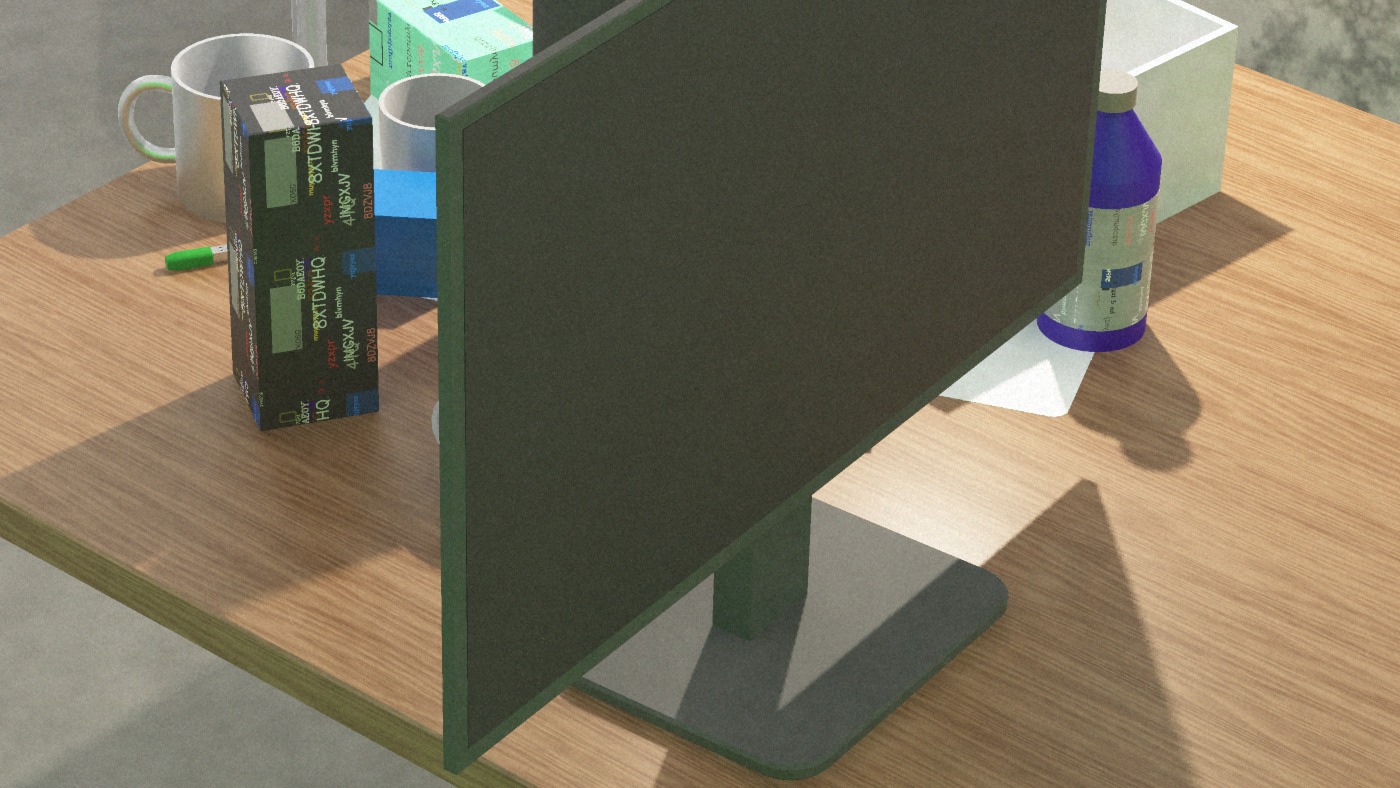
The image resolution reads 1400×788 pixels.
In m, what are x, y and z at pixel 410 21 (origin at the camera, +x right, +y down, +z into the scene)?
(-0.189, -0.243, 2.640)

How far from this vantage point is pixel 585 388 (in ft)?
6.339

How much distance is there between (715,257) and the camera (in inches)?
78.47

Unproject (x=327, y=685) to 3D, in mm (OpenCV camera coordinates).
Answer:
(-200, 156, 2171)

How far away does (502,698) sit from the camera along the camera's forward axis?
1966 mm

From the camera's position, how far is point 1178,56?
8.309 ft

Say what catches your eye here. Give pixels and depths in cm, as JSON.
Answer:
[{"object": "plug", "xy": [196, 258], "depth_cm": 251.3}, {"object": "box", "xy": [301, 245], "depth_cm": 230.7}]

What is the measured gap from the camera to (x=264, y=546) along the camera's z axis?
226.7 centimetres

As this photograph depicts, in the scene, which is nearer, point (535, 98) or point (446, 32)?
point (535, 98)

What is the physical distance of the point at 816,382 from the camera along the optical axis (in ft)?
6.975

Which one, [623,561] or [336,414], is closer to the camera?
[623,561]

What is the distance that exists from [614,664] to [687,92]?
38.1 cm

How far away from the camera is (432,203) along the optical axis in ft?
8.137

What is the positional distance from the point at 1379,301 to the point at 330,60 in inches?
89.48

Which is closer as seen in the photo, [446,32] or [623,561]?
[623,561]

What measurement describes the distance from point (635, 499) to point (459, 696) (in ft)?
0.476

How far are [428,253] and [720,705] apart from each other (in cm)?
45.9

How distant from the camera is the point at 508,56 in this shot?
103.04 inches
